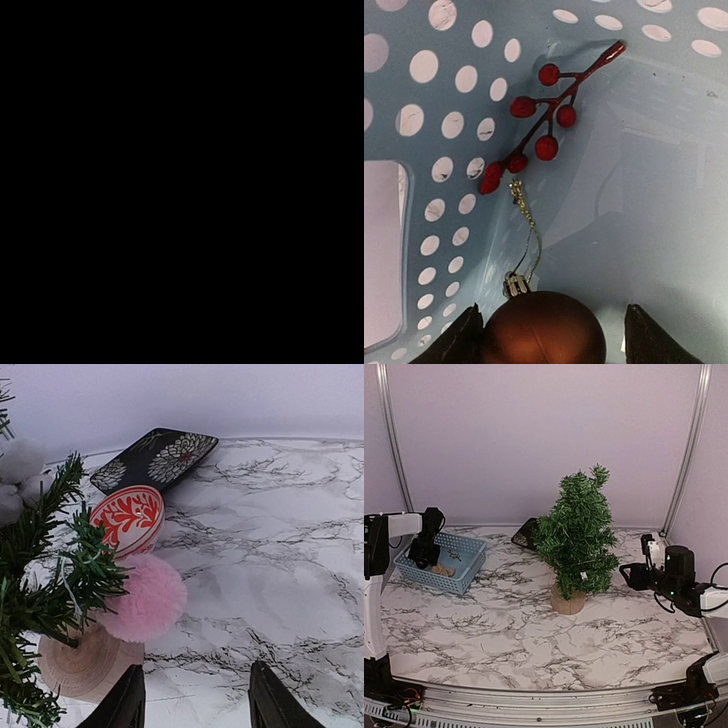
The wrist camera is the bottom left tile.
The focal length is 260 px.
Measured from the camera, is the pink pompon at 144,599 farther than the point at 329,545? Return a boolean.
false
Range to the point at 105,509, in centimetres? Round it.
about 35 cm
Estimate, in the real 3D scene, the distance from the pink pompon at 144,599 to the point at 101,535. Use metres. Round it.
about 0.05 m
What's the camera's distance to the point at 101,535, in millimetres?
about 117 mm
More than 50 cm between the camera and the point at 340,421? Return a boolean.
false
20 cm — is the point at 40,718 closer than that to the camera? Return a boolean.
true
